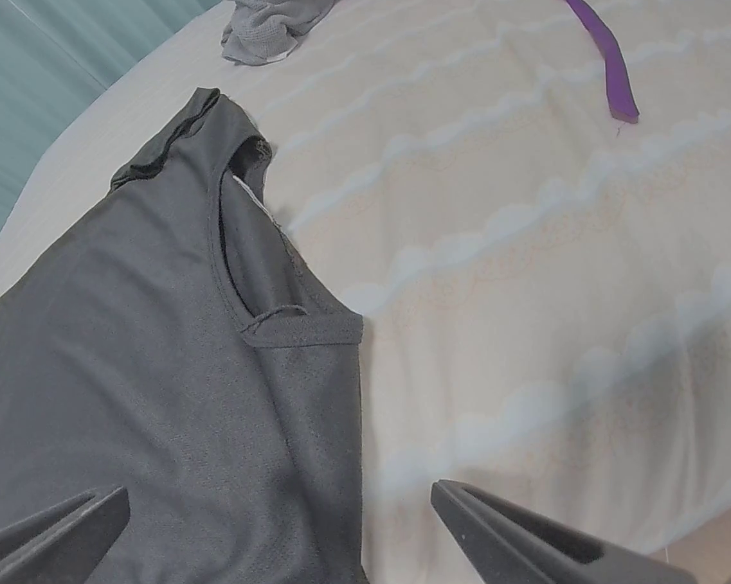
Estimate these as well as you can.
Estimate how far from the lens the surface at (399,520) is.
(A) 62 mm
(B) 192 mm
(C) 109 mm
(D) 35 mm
C
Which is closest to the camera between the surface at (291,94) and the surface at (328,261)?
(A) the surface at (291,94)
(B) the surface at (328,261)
B
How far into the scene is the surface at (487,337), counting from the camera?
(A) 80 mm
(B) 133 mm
B
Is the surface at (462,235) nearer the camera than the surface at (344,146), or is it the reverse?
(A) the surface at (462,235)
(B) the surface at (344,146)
A
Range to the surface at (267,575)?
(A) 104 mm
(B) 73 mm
A
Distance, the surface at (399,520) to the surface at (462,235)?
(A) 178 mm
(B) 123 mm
B
